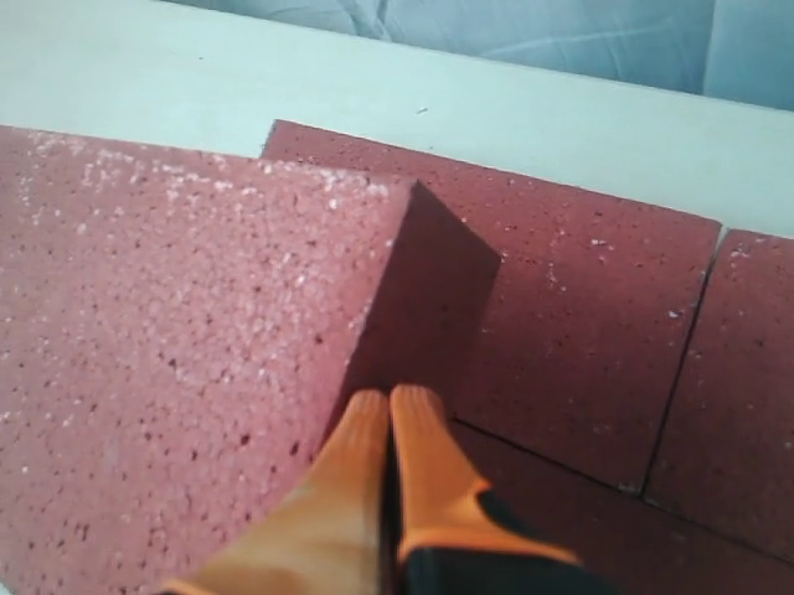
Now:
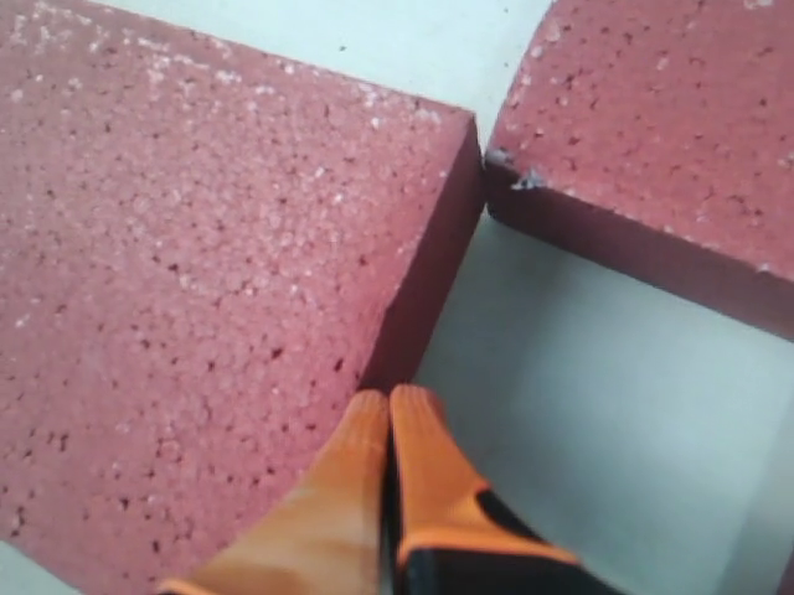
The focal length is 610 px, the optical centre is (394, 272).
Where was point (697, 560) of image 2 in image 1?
hidden
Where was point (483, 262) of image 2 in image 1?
hidden
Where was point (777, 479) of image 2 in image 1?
hidden
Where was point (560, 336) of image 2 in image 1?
hidden
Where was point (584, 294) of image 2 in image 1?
hidden
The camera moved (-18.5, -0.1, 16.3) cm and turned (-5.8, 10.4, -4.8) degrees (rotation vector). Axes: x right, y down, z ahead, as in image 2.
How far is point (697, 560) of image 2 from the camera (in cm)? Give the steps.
Match in image 1: hidden, so can't triangulate
Depth by eye ~ 16.4 cm
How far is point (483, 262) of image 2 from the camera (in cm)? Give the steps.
Match in image 1: hidden, so can't triangulate
Depth by eye ~ 18.8 cm
